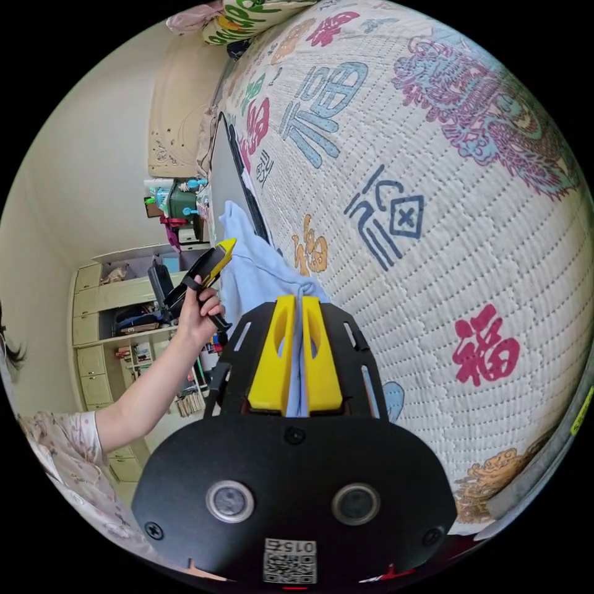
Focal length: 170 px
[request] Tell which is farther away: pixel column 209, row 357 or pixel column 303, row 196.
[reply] Pixel column 209, row 357
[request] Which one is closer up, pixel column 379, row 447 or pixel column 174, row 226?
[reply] Pixel column 379, row 447
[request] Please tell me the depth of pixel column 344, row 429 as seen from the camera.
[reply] 5cm
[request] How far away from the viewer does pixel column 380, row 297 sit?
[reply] 16cm
